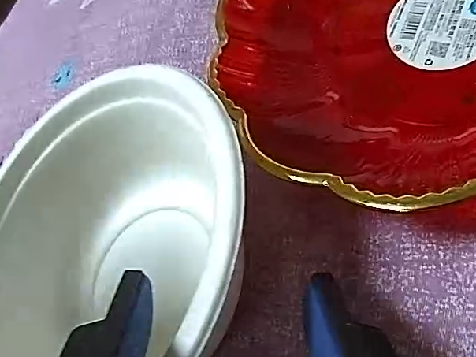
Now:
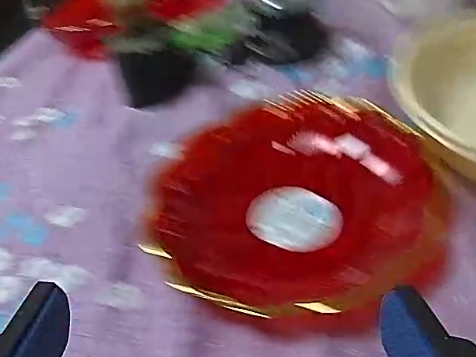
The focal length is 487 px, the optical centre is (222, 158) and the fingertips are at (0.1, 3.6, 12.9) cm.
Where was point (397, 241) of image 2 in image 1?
out of view
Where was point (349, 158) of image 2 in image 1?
out of view
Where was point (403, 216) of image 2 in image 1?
out of view
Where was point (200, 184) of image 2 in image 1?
out of view
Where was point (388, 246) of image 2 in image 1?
out of view
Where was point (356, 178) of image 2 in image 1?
out of view
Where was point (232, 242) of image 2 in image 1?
[356, 76]
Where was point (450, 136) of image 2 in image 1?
out of view
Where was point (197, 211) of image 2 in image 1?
[288, 35]
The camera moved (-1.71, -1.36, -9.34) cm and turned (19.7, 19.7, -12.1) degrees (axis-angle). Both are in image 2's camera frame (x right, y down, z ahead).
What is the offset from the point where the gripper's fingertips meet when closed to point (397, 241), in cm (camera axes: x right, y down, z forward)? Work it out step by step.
Match in image 1: out of view, so can't triangulate
Depth ≈ 22.1 cm
Right of the camera ≈ 8.4 cm
Down from the camera ≈ 4.0 cm
From the fingertips = (right, down, depth) − fingertips = (8.4, 4.0, 22.1) − (0.1, 3.6, 12.9) = (8.3, 0.4, 9.2) cm
Between the fingers? no
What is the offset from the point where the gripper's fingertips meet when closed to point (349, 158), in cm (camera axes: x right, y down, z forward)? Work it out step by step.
Match in image 1: out of view, so can't triangulate
Depth ≈ 27.0 cm
Right of the camera ≈ 7.2 cm
Down from the camera ≈ 0.0 cm
From the fingertips = (right, down, depth) − fingertips = (7.2, 0.0, 27.0) − (0.1, 3.6, 12.9) = (7.1, -3.6, 14.1) cm
Between the fingers? no
